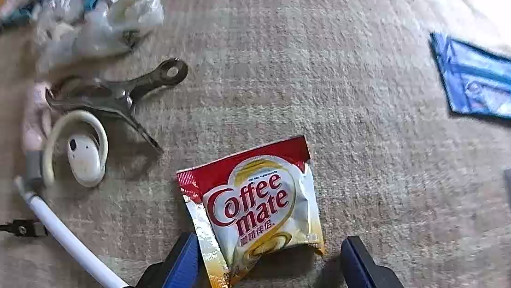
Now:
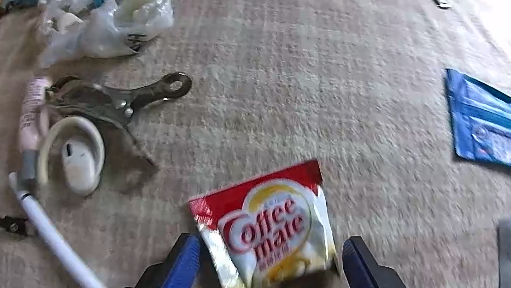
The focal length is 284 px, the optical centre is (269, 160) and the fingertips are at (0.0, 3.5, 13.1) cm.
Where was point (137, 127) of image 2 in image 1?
[138, 116]
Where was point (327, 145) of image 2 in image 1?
[324, 111]
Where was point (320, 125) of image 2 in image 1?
[316, 94]
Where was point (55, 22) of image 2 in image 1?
[49, 33]
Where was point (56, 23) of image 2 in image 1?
[50, 34]
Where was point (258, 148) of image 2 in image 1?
[258, 121]
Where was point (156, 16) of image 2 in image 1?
[148, 12]
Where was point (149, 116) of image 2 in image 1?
[148, 104]
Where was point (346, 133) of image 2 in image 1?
[341, 99]
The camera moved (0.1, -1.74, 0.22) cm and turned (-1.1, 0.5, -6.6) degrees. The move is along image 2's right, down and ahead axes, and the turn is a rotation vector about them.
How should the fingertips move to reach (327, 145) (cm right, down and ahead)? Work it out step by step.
In image 1: (324, 111)
Lens distortion: small
Corrected for the turn = (324, 111) rotated by (1.1, -0.5, 6.6) degrees = (327, 112)
Parallax in y = 112 - 145 = -33 px
Pixels from centre = 112 - 160 = -48 px
Depth = (focal length * move down - pixels from centre * move ahead) / parallax = (284 * (-1.74) - (-48) * 0.22) / (-33) = (-494.16 - (-10.56)) / (-33) = -483.6 / (-33) = 14.7 cm
Right of the camera = (x - centre x) * depth / focal length = (327 - 269) * 14.7 / 284 = 3.0 cm
Down from the camera = (y - centre y) * depth / focal length = (145 - 160) * 14.7 / 284 = -0.8 cm
From the fingertips = (right, down, depth) - fingertips = (3.0, -0.8, 14.7) - (0.0, 3.5, 13.1) = (3.0, -4.3, 1.6) cm
Between the fingers? no
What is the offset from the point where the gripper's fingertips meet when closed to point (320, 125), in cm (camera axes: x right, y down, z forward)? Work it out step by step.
In image 1: (316, 94)
Lens distortion: small
Corrected for the turn = (316, 94) rotated by (1.1, -0.5, 6.6) degrees = (321, 94)
Parallax in y = 94 - 125 = -31 px
Pixels from centre = 94 - 160 = -66 px
Depth = (focal length * move down - pixels from centre * move ahead) / parallax = (284 * (-1.74) - (-66) * 0.22) / (-31) = (-494.16 - (-14.52)) / (-31) = -479.64 / (-31) = 15.5 cm
Right of the camera = (x - centre x) * depth / focal length = (320 - 269) * 15.5 / 284 = 2.8 cm
Down from the camera = (y - centre y) * depth / focal length = (125 - 160) * 15.5 / 284 = -1.9 cm
From the fingertips = (right, down, depth) - fingertips = (2.8, -1.9, 15.5) - (0.0, 3.5, 13.1) = (2.8, -5.4, 2.4) cm
Between the fingers? no
